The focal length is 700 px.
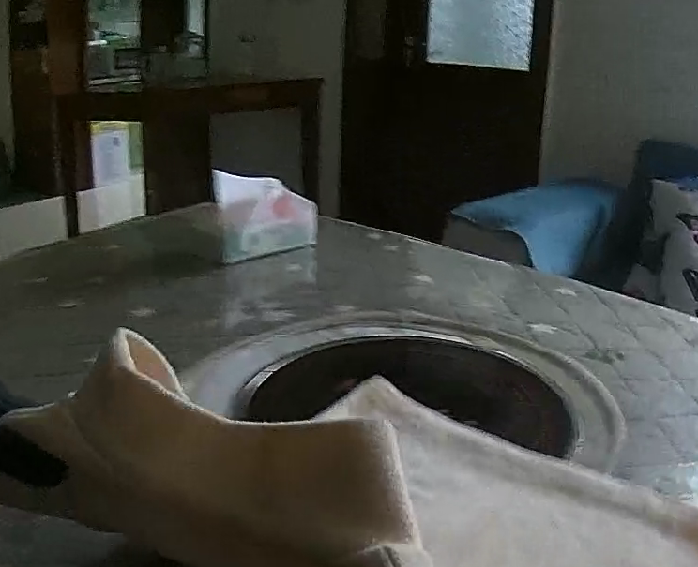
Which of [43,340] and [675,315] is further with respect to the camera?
[675,315]

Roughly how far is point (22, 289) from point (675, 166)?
1733mm

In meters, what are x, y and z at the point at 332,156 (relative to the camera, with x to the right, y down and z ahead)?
(-0.070, -0.517, 2.816)

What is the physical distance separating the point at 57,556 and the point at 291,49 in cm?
272.5

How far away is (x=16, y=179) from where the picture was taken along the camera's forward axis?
4486 mm

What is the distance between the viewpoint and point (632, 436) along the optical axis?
444 mm

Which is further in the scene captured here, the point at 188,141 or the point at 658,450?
the point at 188,141

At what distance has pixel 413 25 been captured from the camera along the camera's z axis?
8.933ft

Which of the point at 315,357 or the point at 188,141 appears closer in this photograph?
the point at 315,357

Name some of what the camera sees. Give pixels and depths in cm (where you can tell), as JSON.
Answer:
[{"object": "garment", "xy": [559, 529]}, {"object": "tissue box", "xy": [264, 216], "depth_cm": 78.9}]

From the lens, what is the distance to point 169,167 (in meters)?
3.38

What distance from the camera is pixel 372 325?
24.49 inches

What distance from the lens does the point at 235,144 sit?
307.7cm

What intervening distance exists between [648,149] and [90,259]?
1.66m

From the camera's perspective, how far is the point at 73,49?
4.20 meters

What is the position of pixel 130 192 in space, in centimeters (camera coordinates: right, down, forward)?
(-130.9, -58.4, 408.0)

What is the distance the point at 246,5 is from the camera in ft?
9.53

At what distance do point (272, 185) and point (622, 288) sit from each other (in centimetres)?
115.9
